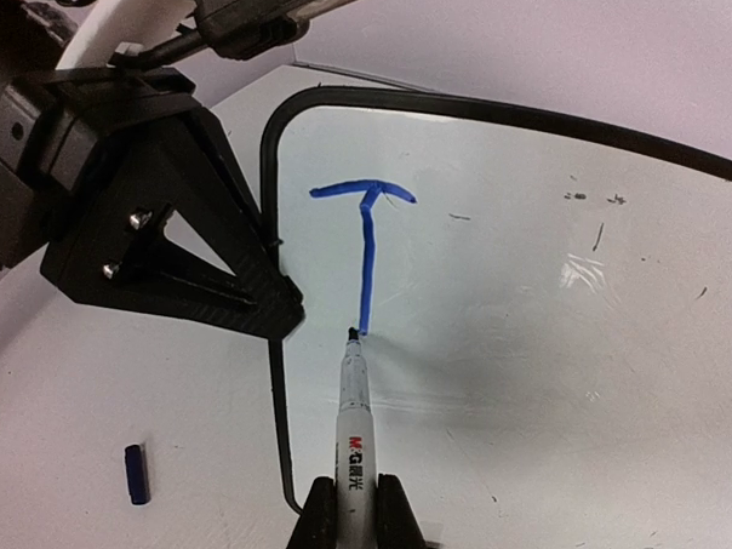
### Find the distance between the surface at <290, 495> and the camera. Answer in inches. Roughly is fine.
8 in

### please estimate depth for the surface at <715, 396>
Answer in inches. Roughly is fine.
4 in

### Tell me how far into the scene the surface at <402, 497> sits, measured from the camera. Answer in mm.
76 mm

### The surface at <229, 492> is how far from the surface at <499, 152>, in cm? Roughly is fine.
25 cm

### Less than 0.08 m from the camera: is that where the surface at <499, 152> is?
no

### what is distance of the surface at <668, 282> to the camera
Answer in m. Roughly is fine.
0.10 m

